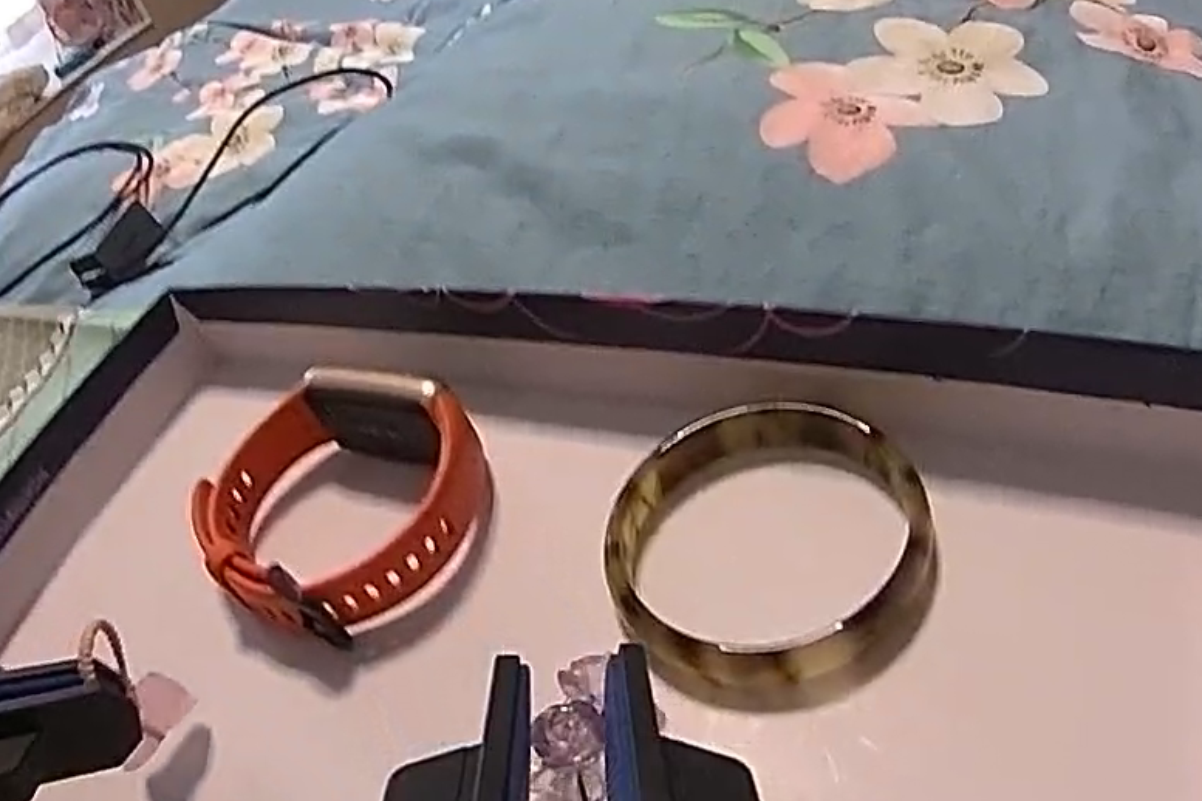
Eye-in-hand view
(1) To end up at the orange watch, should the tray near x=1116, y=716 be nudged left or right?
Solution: left
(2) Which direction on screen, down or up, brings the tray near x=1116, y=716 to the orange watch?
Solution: up
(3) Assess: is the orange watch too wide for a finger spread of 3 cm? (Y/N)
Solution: Y
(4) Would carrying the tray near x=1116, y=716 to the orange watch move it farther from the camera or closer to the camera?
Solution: farther
